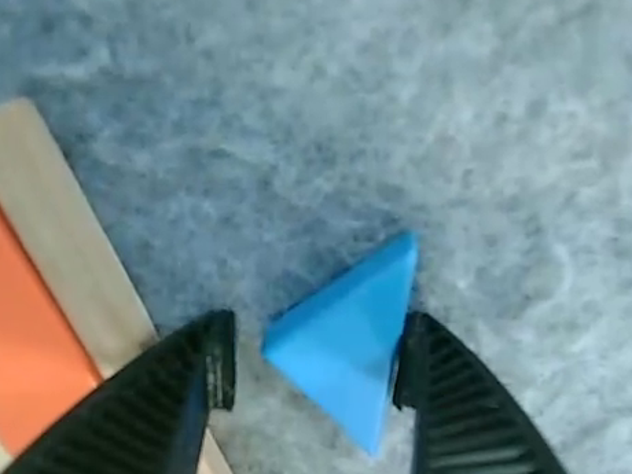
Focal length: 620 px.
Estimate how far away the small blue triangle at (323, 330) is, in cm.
11.7
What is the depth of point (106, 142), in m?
0.103
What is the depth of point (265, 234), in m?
0.110
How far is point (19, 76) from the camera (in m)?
0.099
